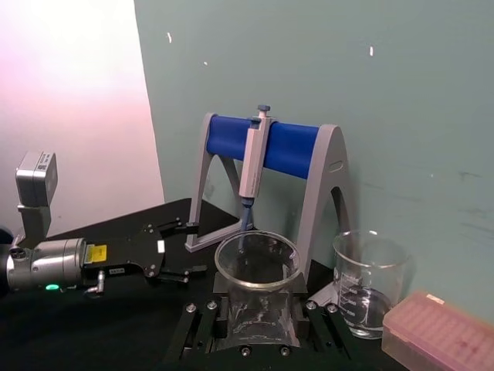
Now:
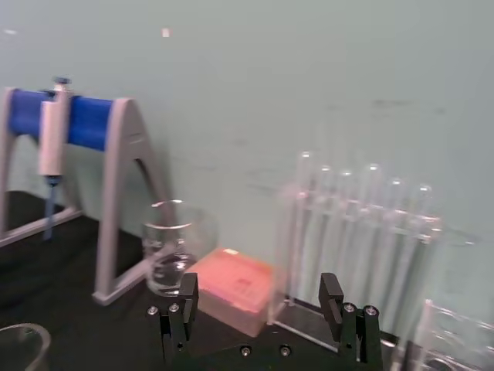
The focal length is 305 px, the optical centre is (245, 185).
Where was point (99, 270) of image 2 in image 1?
hidden
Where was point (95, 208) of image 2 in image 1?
[265, 223]
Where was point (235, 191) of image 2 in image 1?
[445, 229]
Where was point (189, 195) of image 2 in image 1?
[379, 225]
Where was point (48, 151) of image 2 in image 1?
[249, 175]
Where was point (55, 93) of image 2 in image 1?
[260, 121]
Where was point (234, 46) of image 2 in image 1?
[470, 61]
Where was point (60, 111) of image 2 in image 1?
[262, 137]
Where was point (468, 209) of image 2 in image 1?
out of view
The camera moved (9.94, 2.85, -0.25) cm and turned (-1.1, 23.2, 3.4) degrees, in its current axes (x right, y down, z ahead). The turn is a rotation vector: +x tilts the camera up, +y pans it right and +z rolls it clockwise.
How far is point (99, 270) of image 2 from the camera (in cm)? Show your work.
Same point in image 1: hidden, so can't triangulate
Depth ≈ 41.5 cm
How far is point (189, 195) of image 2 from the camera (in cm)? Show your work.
Same point in image 1: (379, 225)
Lens distortion: small
Without the rotation = (379, 225) rotated by (1.1, -23.2, -3.4) degrees = (249, 212)
Shift in x = 249 − 189 = 60 px
Pixels from centre = 249 − 245 = 4 px
Depth = (focal length × move right − pixels from centre × move ahead) ÷ shift = (305 × 9.94 − 4 × (-0.25)) ÷ 60 = (3031.7 − (-1)) ÷ 60 = 3032.7 ÷ 60 = 50.5 cm
